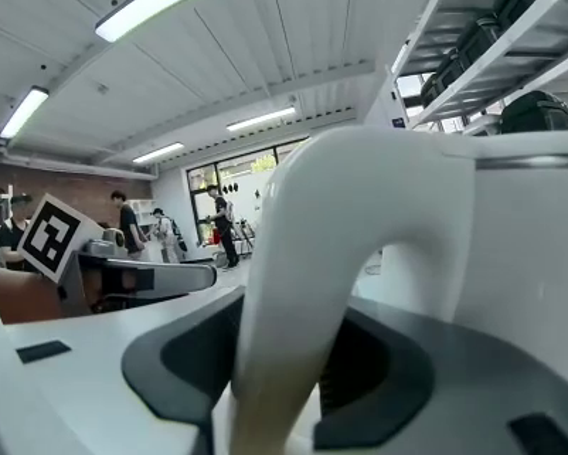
> what is distance of pixel 148,277 to the camera
Answer in centimetres. A rough figure will do. Say it as you would aloud.
Nineteen centimetres
> what is distance of pixel 374,170 to the camera
Answer in centimetres. A rough figure will do. Say it as you would aloud.
Six centimetres
> what is distance of pixel 380,109 to the camera
Answer in centimetres. A rough figure will do. Say it as you would aloud.
Four hundred twenty-eight centimetres
> what is distance of pixel 111,264 to the camera
Answer in centimetres. A rough figure will do. Say it as you would aloud.
Seventeen centimetres
> what is distance of pixel 444,71 to the camera
Answer in centimetres. A rough figure will do. Say it as you would aloud.
Eighty-eight centimetres
> what is distance of pixel 153,29 to the camera
Answer in centimetres. A rough figure will do. Say it as you would aloud.
One hundred twenty-eight centimetres
